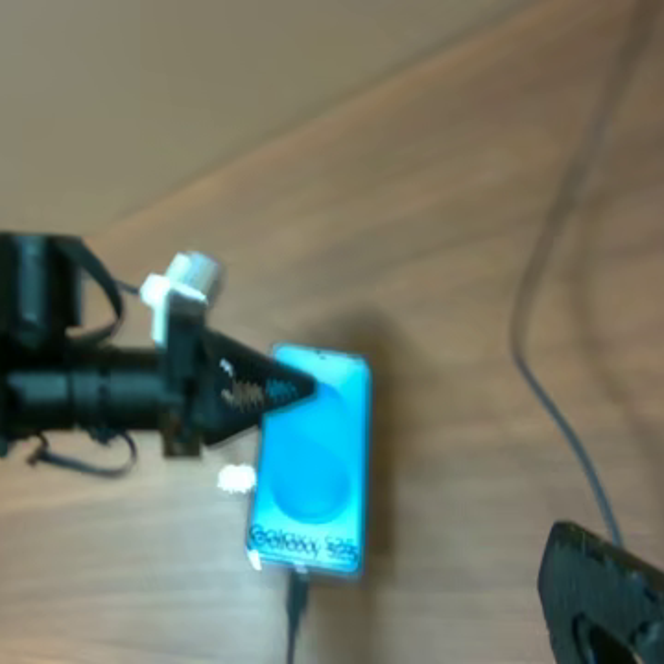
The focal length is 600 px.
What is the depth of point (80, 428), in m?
0.367
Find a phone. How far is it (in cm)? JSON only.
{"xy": [305, 533], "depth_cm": 35.2}
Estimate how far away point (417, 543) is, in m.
0.356
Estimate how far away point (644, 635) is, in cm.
7.0
